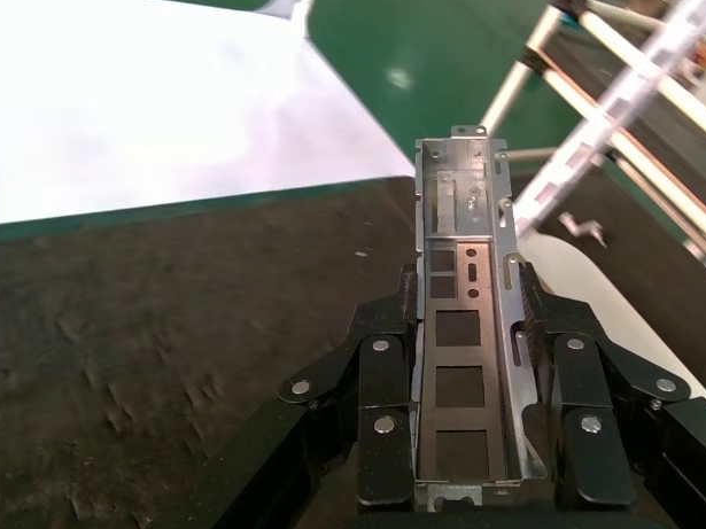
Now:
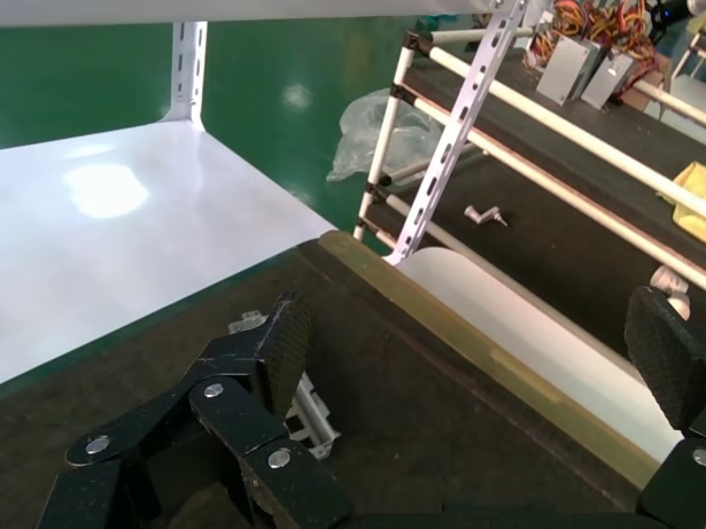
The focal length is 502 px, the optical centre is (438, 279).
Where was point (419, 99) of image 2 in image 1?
[554, 72]
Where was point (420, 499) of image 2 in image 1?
out of view
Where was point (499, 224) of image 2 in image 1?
[597, 242]
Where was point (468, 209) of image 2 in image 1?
[564, 215]
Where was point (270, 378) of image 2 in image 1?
on the gripper
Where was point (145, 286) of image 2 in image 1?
[173, 186]
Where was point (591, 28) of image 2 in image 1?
out of view
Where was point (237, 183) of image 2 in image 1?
[323, 100]
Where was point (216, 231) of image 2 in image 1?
[282, 146]
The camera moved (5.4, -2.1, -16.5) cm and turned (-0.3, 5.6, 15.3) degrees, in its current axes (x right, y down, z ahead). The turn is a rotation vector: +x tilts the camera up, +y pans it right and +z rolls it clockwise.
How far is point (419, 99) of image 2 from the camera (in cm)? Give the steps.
Same point in image 1: (554, 72)
Lens distortion: small
Corrected for the turn = (554, 72) rotated by (0.3, -5.6, -15.3) degrees = (446, 55)
Disparity in y = 55 − 99 = -44 px
Pixels from centre = 55 − 279 = -224 px
Depth = (focal length × move down − pixels from centre × move ahead) ÷ disparity = (502 × (-2.1) − (-224) × (-16.5)) ÷ (-44) = (-1054.2 − 3696) ÷ (-44) = -4750.2 ÷ (-44) = 108.0 cm
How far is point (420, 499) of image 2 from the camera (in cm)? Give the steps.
Same point in image 1: out of view, so can't triangulate
Estimated depth ≈ 36.1 cm
